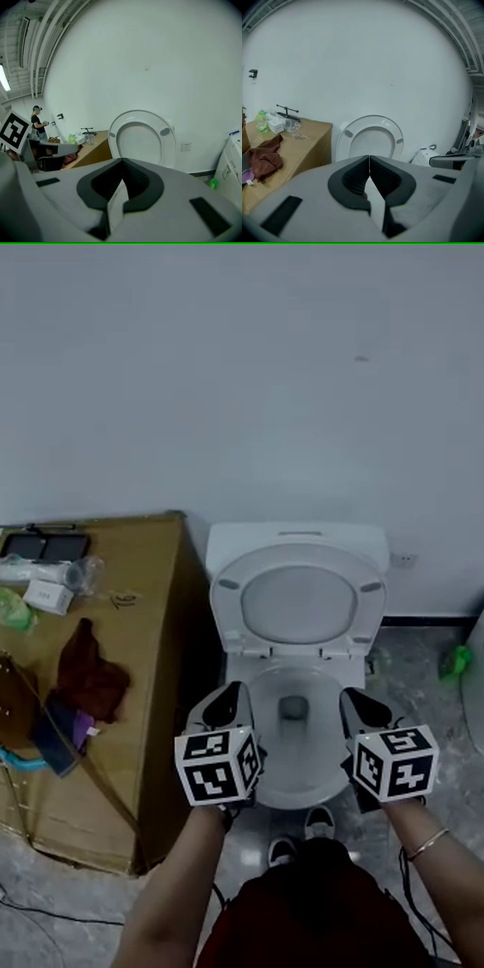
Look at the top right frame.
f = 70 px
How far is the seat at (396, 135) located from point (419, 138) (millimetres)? 550 millimetres
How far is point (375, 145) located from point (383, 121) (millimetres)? 126 millimetres
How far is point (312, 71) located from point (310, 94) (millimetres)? 175 millimetres
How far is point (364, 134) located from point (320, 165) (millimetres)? 338 millimetres
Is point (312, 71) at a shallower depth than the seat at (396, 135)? No
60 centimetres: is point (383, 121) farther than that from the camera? No
